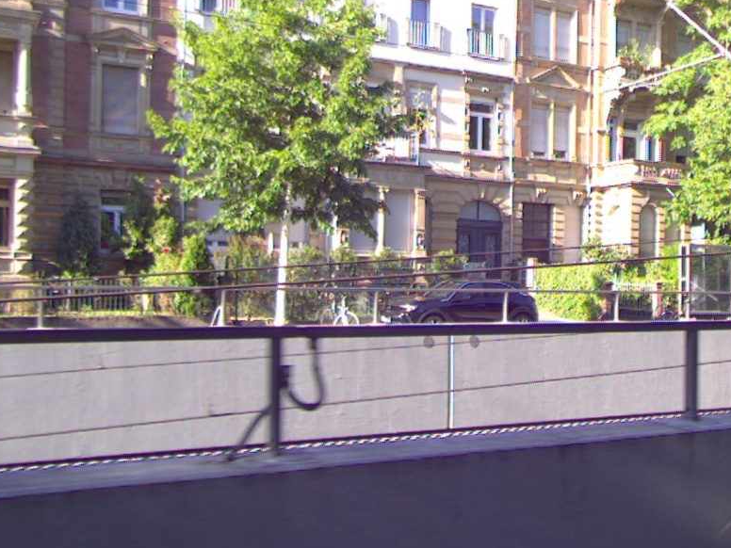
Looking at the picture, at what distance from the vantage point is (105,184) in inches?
1153

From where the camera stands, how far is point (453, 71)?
33.9 metres

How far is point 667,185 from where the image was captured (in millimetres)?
35296

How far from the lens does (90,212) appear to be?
28929mm

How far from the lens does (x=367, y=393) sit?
39.3 ft

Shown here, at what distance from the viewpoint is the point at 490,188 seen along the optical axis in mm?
34561

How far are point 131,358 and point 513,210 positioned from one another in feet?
84.5

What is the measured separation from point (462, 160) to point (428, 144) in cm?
157

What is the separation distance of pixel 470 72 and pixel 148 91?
1161cm

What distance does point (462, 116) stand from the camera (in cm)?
3410

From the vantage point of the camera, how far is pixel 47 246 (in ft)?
92.8

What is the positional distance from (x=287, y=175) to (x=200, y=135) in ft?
9.04

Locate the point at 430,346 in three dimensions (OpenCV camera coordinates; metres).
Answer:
(0.90, 0.93, 12.40)

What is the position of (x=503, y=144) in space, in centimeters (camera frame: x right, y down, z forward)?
(530, -474, 3486)

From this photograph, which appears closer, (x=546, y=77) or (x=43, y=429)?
(x=43, y=429)

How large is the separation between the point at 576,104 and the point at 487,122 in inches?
163

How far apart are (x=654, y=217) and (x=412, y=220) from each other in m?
10.5

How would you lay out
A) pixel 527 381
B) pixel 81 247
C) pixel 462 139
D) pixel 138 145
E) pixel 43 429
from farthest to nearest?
pixel 462 139
pixel 138 145
pixel 81 247
pixel 527 381
pixel 43 429

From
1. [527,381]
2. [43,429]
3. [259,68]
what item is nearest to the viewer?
[43,429]

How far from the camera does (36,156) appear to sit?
1106 inches

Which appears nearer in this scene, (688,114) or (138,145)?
(138,145)

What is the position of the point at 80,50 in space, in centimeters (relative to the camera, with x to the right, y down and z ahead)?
(-832, -640, 2871)
